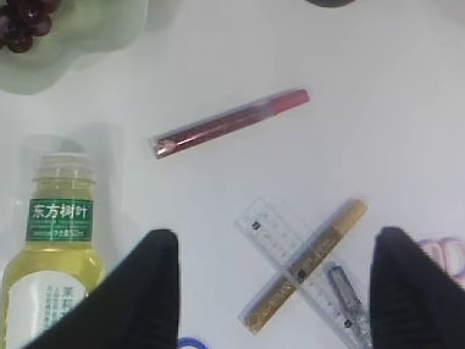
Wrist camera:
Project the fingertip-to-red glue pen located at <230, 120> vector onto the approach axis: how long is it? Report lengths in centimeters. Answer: 33.4
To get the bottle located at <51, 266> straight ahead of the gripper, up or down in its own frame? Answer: down
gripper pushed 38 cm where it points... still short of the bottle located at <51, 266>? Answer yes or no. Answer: No.
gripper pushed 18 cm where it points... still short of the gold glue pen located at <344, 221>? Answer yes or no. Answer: Yes.
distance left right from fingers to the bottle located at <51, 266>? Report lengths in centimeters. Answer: left by 13.5
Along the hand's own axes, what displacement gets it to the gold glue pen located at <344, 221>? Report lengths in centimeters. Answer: right by 5.8, then down by 17.7, then forward by 30.9
